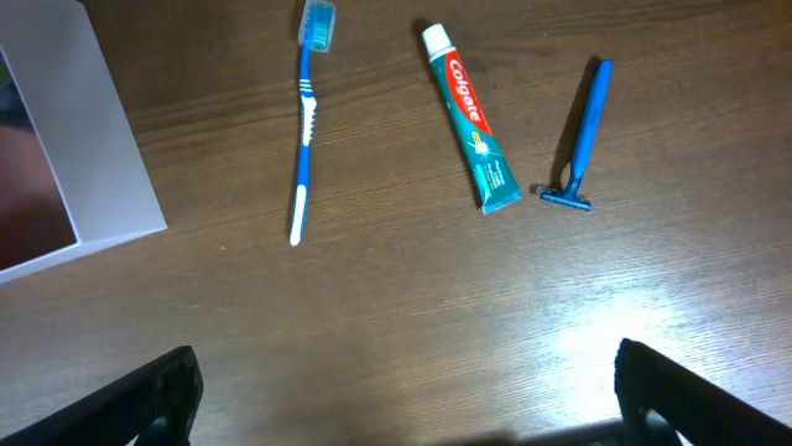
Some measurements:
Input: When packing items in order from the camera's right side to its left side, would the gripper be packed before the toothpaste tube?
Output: no
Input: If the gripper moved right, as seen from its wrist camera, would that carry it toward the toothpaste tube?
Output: yes
